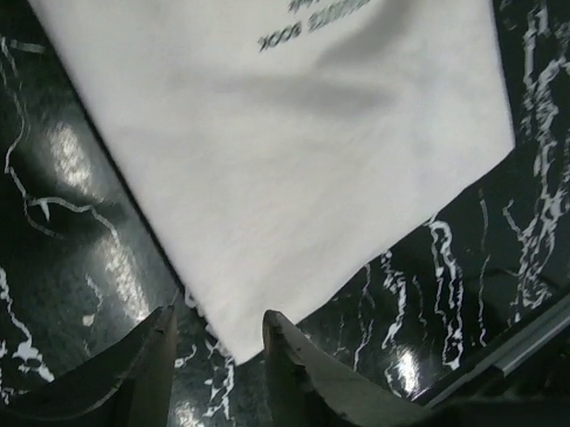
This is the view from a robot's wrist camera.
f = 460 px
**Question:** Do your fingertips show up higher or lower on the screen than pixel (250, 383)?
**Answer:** higher

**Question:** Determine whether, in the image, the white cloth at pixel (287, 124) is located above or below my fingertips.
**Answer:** above

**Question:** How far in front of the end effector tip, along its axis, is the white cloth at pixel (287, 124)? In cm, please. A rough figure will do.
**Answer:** 12 cm

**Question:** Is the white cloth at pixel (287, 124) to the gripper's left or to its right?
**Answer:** right

